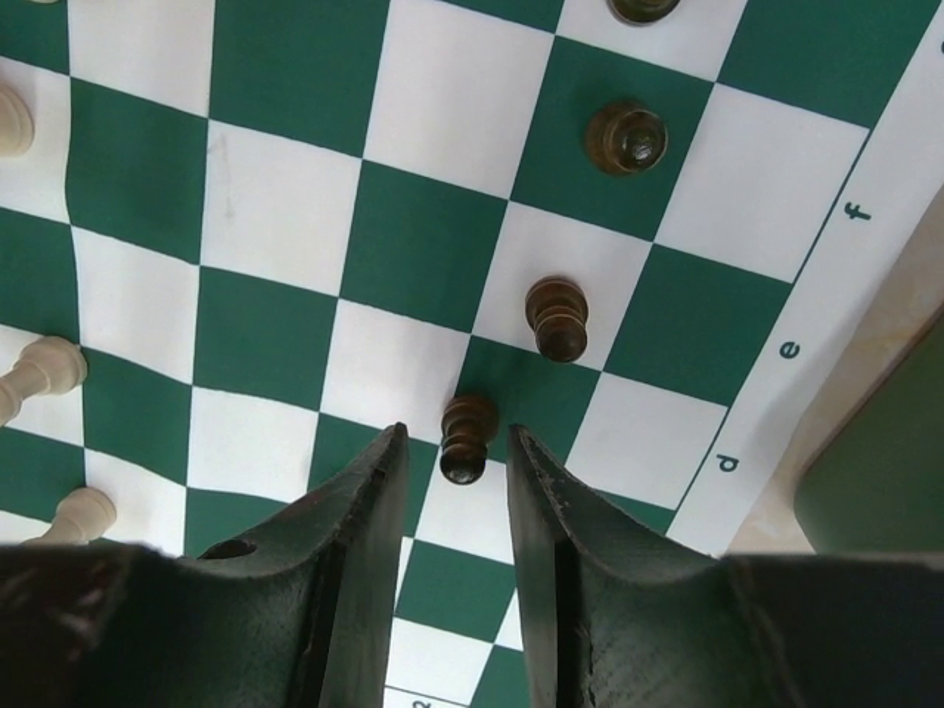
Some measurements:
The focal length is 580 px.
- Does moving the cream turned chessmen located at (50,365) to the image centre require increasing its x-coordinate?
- Yes.
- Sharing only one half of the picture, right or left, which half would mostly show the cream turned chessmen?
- Left.
